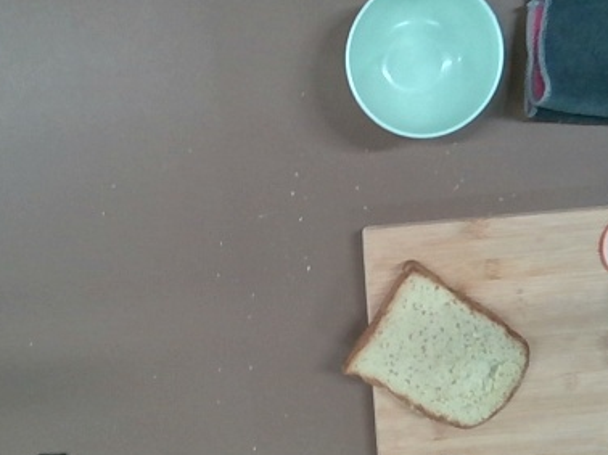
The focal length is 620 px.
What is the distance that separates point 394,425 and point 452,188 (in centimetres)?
22.3

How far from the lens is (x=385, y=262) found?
1.788 ft

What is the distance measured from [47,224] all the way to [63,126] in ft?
0.292

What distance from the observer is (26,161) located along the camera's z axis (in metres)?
0.546

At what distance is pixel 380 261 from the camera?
54.5cm

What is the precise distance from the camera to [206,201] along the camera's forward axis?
1.810 feet

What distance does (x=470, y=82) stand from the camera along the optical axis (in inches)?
19.54

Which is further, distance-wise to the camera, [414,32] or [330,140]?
[330,140]

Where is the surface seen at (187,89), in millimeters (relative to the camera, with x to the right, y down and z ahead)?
(-100, -118, 535)

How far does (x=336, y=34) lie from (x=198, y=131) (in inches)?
5.63

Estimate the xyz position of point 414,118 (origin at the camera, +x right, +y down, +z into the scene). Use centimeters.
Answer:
(9.0, -8.9, 51.2)

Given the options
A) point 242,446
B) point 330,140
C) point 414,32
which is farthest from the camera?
point 242,446

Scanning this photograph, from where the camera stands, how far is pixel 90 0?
0.524 m

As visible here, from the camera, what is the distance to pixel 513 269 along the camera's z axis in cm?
54.5

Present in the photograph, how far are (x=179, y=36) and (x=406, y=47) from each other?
18.9 cm

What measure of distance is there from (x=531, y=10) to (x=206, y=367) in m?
0.418

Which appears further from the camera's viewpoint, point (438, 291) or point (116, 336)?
point (116, 336)

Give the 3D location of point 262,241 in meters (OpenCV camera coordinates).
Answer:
(-0.037, 0.013, 0.558)

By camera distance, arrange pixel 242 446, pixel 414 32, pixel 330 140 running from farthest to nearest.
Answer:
pixel 242 446
pixel 330 140
pixel 414 32

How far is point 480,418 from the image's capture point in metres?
0.550

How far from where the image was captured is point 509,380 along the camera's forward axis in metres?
0.543

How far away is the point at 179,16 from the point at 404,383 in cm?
36.9
